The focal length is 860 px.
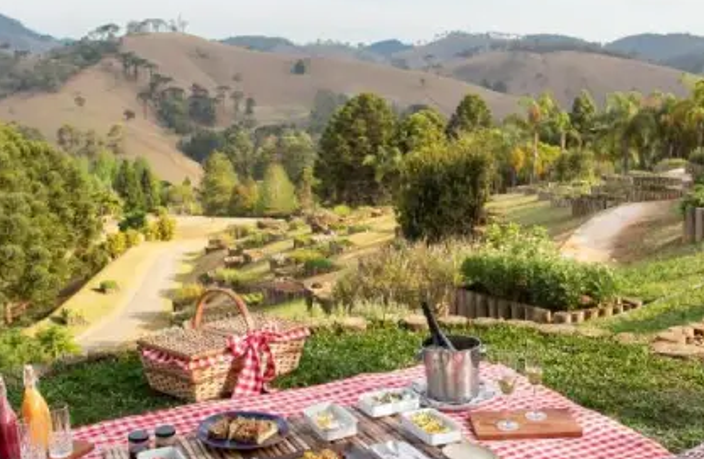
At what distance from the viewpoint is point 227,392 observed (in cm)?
489

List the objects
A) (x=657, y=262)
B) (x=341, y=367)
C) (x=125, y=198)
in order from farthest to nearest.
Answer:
(x=125, y=198), (x=657, y=262), (x=341, y=367)

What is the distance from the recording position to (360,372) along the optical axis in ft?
18.1

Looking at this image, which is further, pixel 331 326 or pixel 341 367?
pixel 331 326

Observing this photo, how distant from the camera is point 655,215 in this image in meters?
20.4

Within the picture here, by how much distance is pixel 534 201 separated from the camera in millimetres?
33225

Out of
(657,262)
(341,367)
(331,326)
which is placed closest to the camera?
(341,367)

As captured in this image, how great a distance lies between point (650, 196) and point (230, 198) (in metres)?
41.0

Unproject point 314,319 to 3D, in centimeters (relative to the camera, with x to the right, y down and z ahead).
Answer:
(-30, 72, 688)

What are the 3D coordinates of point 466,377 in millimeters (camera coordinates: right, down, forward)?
(535, 692, 4109)

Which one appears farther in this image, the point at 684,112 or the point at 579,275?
the point at 684,112

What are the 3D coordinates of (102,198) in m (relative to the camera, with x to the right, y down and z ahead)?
(-13.08, -1.64, 44.50)

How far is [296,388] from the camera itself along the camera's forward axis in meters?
5.03

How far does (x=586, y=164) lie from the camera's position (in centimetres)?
4113

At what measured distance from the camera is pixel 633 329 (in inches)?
316

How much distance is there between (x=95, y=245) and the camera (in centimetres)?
3561

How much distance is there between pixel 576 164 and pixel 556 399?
39.1 meters

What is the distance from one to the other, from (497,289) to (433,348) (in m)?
6.38

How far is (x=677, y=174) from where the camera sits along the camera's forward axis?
31.1 meters

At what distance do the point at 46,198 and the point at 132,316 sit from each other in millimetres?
4841

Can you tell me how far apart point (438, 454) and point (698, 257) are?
34.3 feet

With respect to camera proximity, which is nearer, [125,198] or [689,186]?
[689,186]

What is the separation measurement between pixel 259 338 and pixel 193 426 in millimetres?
695
